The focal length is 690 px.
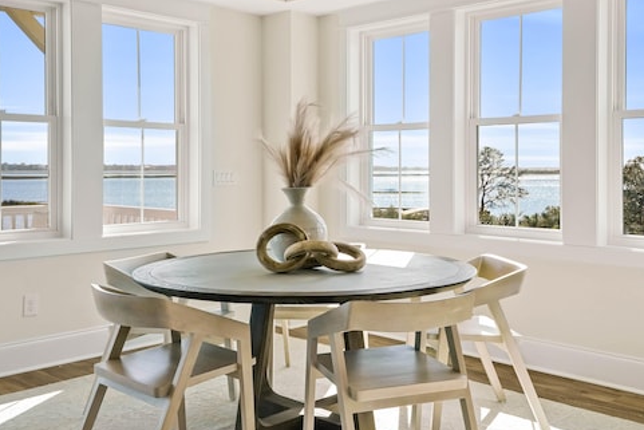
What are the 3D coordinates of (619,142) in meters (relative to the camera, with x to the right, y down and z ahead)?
(1.72, -0.42, 3.95)

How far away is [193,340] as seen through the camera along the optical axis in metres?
2.46

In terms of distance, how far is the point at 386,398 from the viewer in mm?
2369

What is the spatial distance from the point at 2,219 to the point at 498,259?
295 cm

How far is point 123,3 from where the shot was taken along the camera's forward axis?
15.1 ft

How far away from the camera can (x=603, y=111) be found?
395 cm

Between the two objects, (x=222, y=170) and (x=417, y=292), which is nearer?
(x=417, y=292)

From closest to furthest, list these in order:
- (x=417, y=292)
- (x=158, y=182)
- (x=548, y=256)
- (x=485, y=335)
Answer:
(x=417, y=292), (x=485, y=335), (x=548, y=256), (x=158, y=182)

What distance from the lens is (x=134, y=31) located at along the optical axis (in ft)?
15.9

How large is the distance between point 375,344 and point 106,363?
2489 millimetres

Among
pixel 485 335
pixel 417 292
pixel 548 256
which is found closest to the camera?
pixel 417 292

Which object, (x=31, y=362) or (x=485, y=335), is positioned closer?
(x=485, y=335)

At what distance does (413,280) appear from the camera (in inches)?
109

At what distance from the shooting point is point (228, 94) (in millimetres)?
5267

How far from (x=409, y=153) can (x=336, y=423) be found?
8.43 ft

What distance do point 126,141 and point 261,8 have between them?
4.70 feet

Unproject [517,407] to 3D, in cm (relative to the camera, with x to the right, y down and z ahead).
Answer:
(98, 97, 350)

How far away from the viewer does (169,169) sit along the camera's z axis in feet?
16.7

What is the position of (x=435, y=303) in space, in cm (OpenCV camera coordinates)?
(39, 30, 240)

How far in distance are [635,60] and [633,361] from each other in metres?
1.68

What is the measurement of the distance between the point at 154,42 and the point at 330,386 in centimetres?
275

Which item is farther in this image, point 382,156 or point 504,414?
point 382,156

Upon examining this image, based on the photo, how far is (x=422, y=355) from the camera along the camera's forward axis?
108 inches
